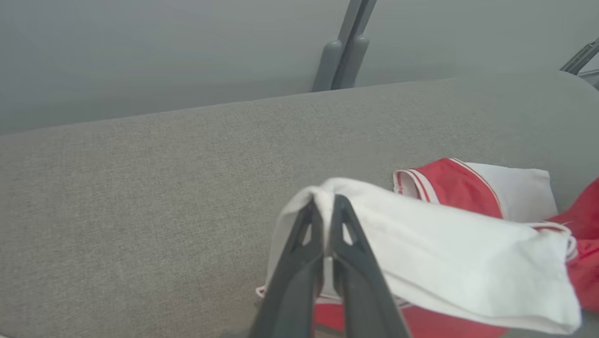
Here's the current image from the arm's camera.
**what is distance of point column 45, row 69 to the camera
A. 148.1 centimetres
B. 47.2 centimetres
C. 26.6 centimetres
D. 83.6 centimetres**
B

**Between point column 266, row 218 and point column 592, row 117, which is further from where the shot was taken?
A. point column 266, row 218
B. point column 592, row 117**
B

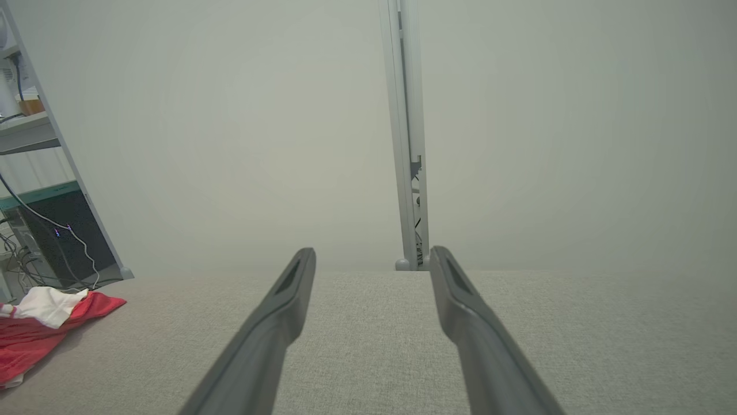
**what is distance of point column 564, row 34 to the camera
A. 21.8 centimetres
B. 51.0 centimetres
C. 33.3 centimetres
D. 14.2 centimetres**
B

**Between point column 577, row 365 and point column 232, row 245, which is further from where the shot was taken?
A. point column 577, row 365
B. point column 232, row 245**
B

